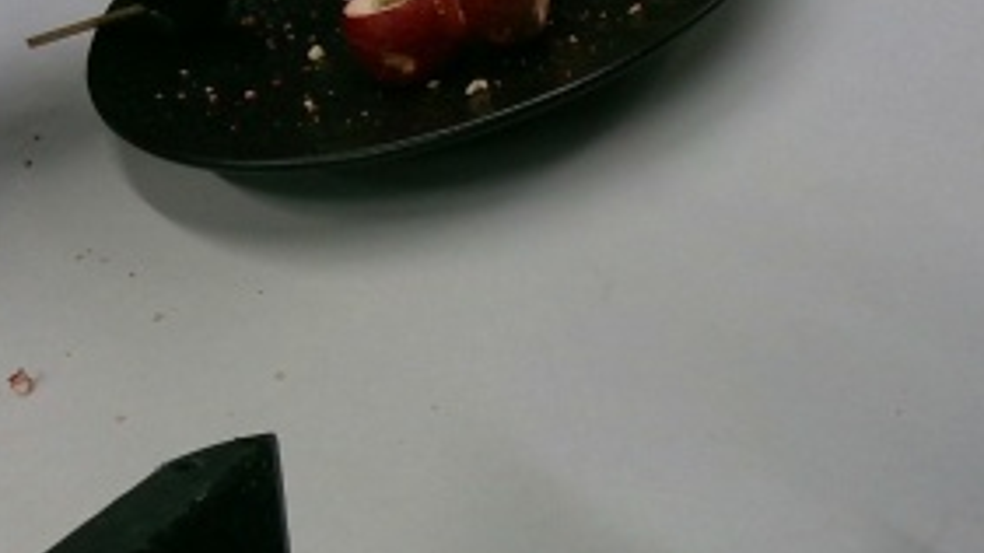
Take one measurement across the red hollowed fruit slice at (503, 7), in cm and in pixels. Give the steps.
True size ≈ 2.1 cm
Endpoints: (463, 7), (548, 7)
Apparent size = 548 − 463 = 85 px
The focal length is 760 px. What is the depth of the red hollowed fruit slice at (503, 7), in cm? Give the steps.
Distance = focal length × true size / apparent size = 760 × 2.1 / 85 = 18.8 cm
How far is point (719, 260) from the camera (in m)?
0.156
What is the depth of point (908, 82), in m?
0.178
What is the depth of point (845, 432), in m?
0.128
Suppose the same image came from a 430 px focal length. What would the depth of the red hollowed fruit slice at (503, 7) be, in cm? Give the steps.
Distance = focal length × true size / apparent size = 430 × 2.1 / 85 = 10.6 cm
